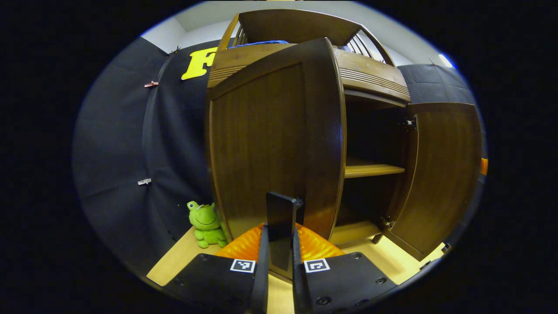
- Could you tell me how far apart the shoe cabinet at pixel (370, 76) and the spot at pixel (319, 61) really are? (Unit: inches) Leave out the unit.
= 11.2
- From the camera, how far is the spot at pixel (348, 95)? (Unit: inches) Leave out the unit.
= 11.3
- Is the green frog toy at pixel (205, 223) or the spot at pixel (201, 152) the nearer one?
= green frog toy at pixel (205, 223)
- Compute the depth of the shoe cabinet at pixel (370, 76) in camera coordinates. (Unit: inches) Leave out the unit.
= 9.8
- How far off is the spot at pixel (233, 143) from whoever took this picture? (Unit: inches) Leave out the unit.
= 9.3
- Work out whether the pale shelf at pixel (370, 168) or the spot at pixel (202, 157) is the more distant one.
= spot at pixel (202, 157)
